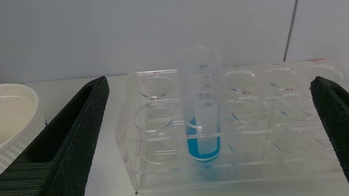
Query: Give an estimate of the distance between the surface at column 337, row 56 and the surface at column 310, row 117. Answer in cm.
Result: 15.4
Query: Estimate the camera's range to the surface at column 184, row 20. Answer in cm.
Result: 32.1
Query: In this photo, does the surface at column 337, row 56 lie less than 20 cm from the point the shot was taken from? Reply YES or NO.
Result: NO
